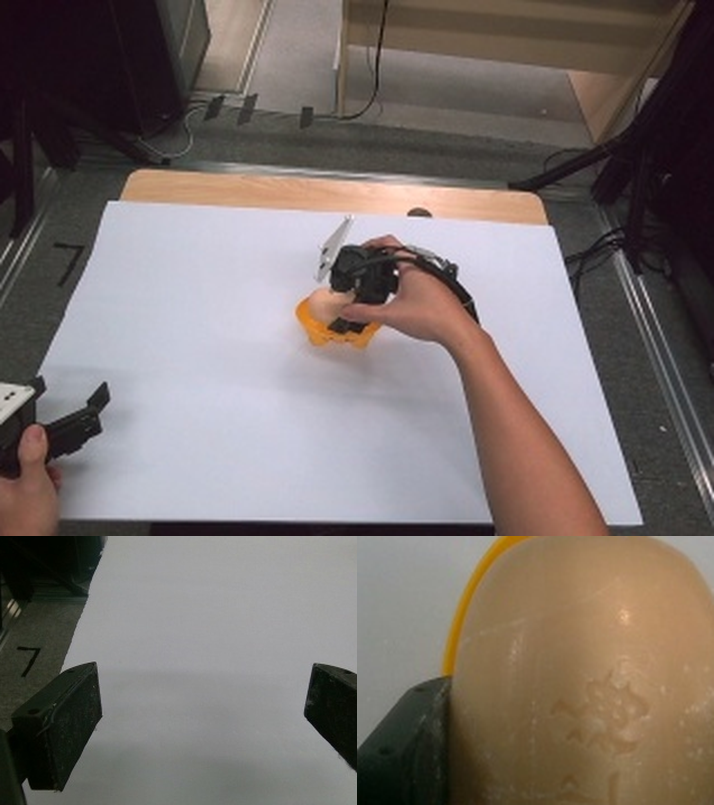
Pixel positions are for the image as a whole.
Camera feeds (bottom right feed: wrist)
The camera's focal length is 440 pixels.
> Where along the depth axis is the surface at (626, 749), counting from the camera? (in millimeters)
69 mm
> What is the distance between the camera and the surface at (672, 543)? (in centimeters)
17.5 cm
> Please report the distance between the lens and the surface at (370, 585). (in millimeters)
171 mm
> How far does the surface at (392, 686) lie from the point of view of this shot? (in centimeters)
16.6 cm
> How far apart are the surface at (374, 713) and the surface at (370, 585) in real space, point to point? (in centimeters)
4.9 cm
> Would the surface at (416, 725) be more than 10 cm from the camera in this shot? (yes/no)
No
